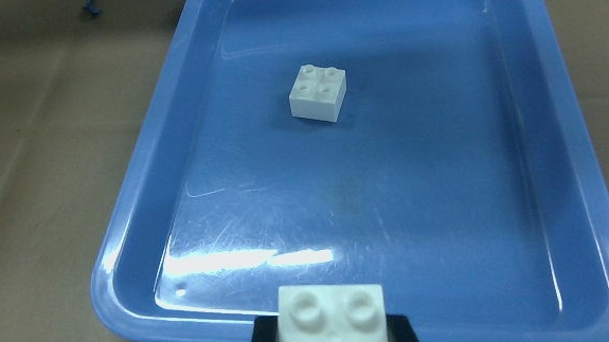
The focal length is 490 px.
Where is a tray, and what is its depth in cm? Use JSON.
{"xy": [451, 191], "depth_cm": 28.5}
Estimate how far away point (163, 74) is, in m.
0.33
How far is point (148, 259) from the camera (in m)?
0.28
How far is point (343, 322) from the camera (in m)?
0.13
